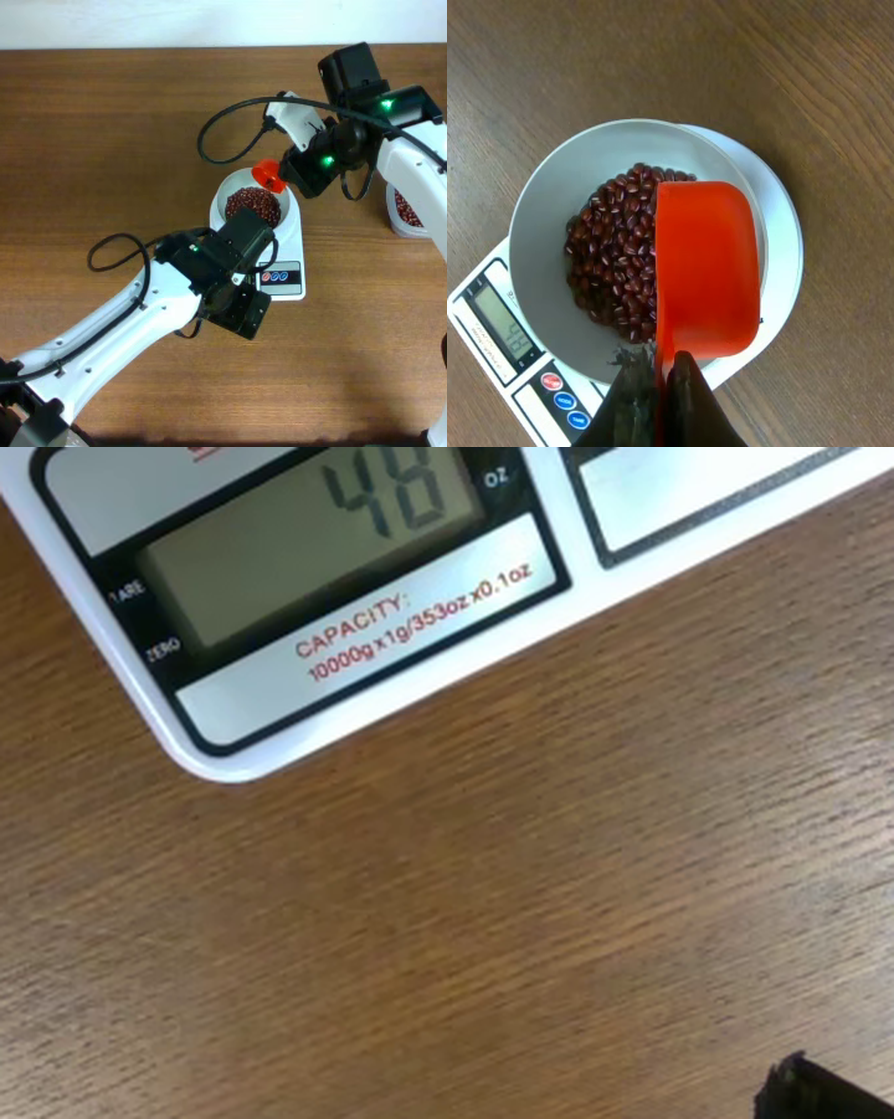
which direction should the robot hand go, and how much, to face the scale at (312, 514) straight on
(Unit: centimeters) A rough figure will do.
left: 1 centimeter, up: 5 centimeters
Advance the TCP 3 centimeters along its approach direction: would it remain short of the scale at (312, 514)? Return a boolean.
true
